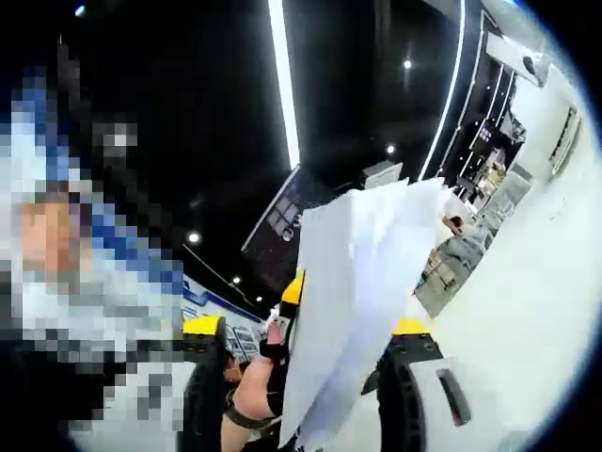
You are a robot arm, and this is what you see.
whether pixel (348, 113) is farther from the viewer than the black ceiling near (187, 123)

Yep

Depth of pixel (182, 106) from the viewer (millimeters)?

Pixel (182, 106) sits about 1423 mm away.

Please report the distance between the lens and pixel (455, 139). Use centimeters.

It's about 369.8 cm away.

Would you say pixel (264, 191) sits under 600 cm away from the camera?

Yep

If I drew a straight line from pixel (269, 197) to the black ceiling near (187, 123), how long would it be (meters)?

Estimated: 1.553 m.

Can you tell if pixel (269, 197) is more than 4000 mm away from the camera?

Nope

